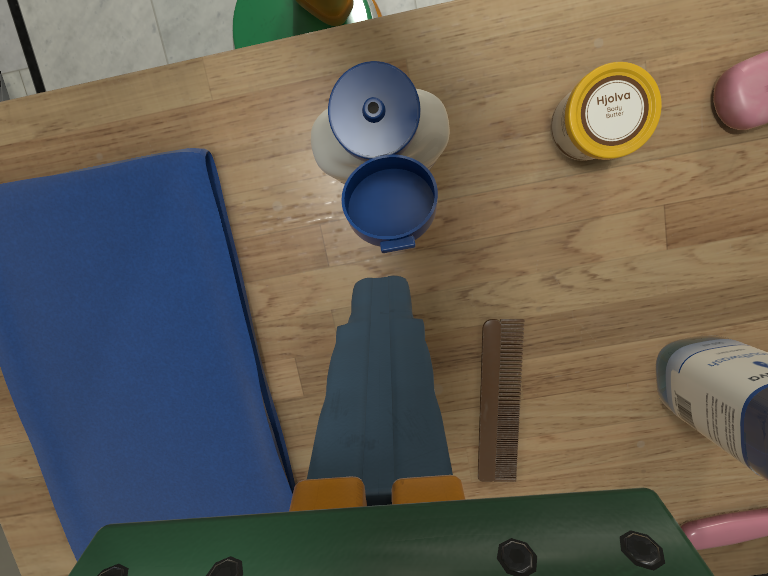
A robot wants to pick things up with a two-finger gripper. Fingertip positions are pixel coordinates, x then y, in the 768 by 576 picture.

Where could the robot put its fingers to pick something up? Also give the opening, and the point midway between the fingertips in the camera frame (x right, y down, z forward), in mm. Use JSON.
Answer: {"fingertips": [[576, 67], [611, 170]], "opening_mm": 90, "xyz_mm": [177, -141, 345]}

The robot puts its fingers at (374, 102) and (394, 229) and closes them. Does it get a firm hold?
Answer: No

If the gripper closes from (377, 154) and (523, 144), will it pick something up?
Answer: No

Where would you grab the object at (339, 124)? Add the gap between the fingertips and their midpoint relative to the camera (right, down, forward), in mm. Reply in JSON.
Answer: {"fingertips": [[324, 173], [445, 151]], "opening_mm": 59, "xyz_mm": [0, -60, 196]}

